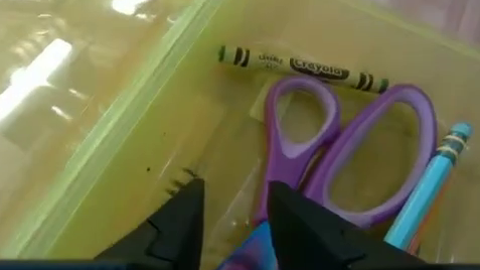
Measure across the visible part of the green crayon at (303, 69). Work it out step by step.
True span: about 8.2 cm
Opposite edges: (219, 53), (388, 85)
Apparent span = sqrt((388 - 219)^2 + (85 - 53)^2) = 172 px
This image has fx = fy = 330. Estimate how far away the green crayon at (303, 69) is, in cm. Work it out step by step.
Depth = focal length * true span / apparent span = 330 * 8.2 / 172 = 15.7 cm
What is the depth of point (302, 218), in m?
0.077
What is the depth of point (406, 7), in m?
0.197
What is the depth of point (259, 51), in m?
0.154
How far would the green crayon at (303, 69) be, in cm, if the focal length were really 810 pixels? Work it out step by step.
Depth = focal length * true span / apparent span = 810 * 8.2 / 172 = 38.6 cm
